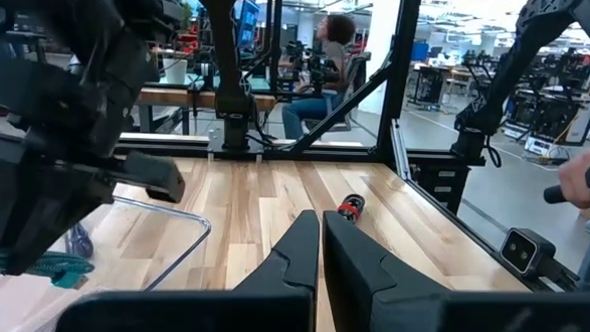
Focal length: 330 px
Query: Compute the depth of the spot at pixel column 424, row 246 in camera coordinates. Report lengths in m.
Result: About 0.475 m.
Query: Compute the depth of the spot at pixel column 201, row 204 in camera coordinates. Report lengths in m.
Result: About 0.540 m.
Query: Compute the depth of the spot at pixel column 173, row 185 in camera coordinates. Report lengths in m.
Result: About 0.284 m.
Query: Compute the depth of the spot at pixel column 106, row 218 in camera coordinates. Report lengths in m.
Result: About 0.477 m.
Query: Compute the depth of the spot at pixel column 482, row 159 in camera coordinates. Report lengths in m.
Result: About 0.866 m.
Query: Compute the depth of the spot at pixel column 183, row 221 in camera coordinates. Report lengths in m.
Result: About 0.484 m.
